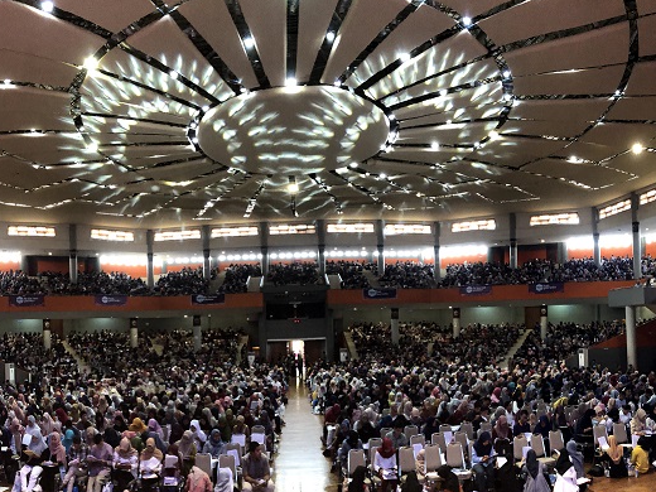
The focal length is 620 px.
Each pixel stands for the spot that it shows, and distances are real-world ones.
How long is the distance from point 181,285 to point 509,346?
20.2m

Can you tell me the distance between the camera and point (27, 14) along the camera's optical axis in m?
11.6

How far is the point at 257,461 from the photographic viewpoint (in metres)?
9.64

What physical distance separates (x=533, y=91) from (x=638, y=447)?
370 inches

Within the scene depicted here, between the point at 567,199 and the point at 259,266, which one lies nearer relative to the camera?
the point at 567,199

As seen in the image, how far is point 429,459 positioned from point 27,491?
6805mm

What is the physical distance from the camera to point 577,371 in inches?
830

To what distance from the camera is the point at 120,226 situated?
133 feet

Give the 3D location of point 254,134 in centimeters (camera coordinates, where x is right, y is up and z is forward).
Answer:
(-237, 356, 1984)

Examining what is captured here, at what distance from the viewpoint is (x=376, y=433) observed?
12.3m

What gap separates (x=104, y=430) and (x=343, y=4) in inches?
382

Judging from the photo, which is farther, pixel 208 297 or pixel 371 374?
pixel 208 297

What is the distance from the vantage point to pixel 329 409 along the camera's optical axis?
1534 centimetres

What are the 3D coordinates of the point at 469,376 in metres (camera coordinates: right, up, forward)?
(4.30, -3.98, 19.22)

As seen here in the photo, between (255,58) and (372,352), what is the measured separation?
78.5ft

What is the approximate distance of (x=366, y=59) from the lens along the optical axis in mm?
14917

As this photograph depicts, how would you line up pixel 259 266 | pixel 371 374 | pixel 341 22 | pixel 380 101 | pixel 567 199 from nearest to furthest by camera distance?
1. pixel 341 22
2. pixel 380 101
3. pixel 371 374
4. pixel 567 199
5. pixel 259 266

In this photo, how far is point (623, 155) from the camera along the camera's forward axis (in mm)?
25069

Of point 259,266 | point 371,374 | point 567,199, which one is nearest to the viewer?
point 371,374

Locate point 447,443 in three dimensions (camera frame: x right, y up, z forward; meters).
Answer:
(2.13, -3.55, 11.29)

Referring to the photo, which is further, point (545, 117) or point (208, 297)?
point (208, 297)

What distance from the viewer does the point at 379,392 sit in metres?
16.6

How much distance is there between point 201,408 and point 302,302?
79.4 feet
